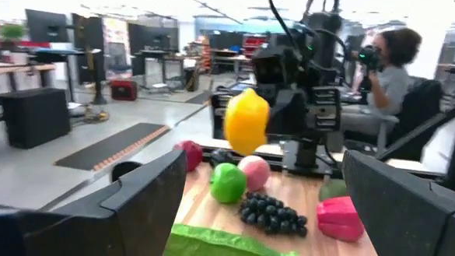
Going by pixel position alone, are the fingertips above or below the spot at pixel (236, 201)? above
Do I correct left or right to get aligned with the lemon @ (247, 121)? left
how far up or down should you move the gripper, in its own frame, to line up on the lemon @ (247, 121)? 22 mm down
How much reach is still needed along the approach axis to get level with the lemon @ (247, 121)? 106 mm
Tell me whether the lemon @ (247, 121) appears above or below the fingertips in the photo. above
